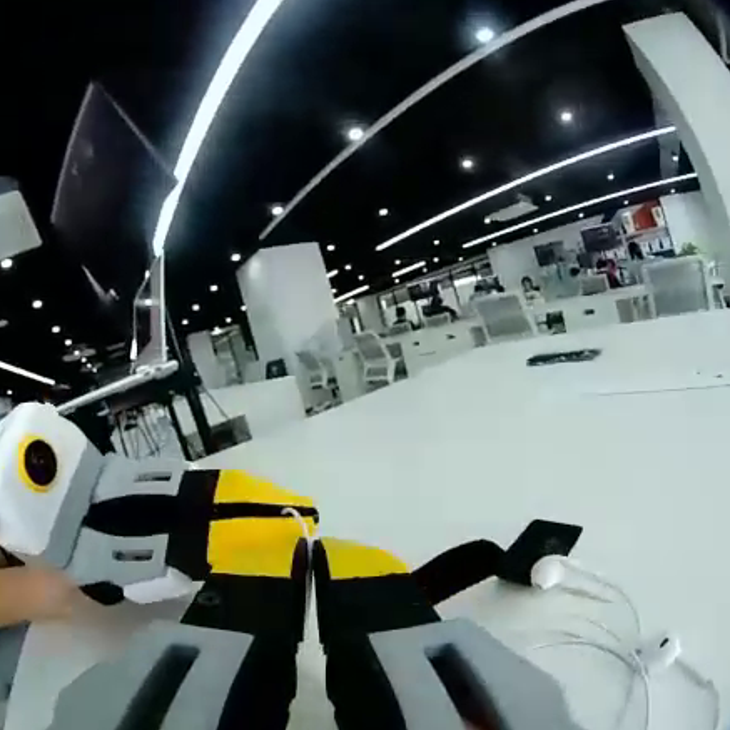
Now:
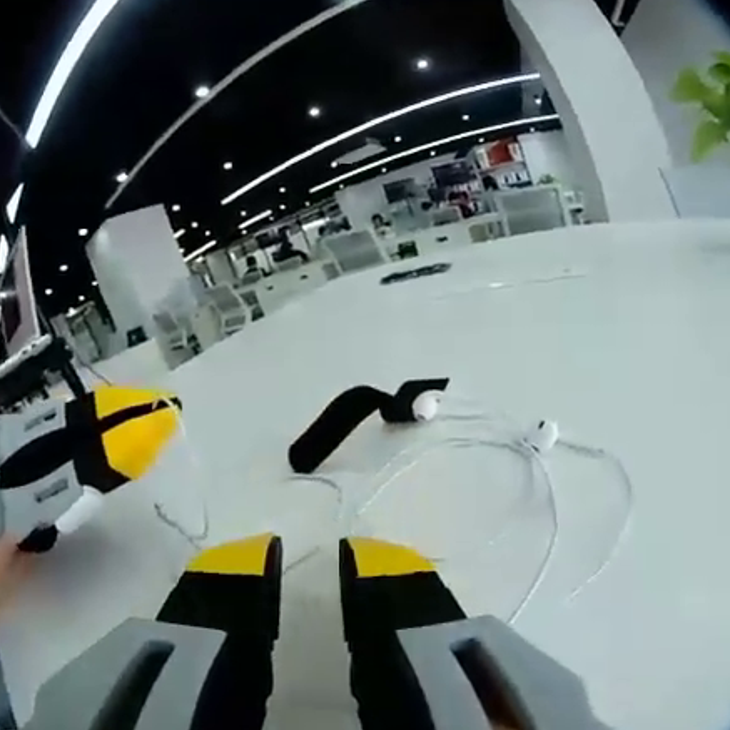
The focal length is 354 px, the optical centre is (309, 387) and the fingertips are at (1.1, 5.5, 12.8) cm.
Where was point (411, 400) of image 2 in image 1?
[531, 563]
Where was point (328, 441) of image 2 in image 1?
[437, 590]
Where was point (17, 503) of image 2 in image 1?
[92, 548]
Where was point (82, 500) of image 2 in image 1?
[163, 580]
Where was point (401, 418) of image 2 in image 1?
[517, 579]
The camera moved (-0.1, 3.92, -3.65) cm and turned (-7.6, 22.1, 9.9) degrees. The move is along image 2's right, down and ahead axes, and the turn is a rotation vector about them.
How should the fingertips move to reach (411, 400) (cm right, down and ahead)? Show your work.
Match in image 1: (531, 563)
Lens distortion: too large to triangulate
Depth by eye ≈ 20.7 cm
Right of the camera = (x − centre x) × depth ÷ focal length = (411 − 309) × 20.7 ÷ 354 = 6.0 cm
Down from the camera = (y − centre y) × depth ÷ focal length = (400 − 387) × 20.7 ÷ 354 = 0.8 cm
From the fingertips = (right, down, depth) − fingertips = (6.0, 0.8, 20.7) − (1.1, 5.5, 12.8) = (4.9, -4.7, 7.9) cm
If I closed now, would that point be between the fingertips? no
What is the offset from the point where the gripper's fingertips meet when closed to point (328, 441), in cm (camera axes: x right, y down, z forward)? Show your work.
Match in image 1: (437, 590)
Lens distortion: too large to triangulate
Depth by eye ≈ 19.0 cm
Right of the camera = (x − centre x) × depth ÷ focal length = (328 − 309) × 19.0 ÷ 354 = 1.0 cm
Down from the camera = (y − centre y) × depth ÷ focal length = (441 − 387) × 19.0 ÷ 354 = 2.9 cm
From the fingertips = (right, down, depth) − fingertips = (1.0, 2.9, 19.0) − (1.1, 5.5, 12.8) = (-0.1, -2.6, 6.2) cm
If I closed now, would that point be between the fingertips? no
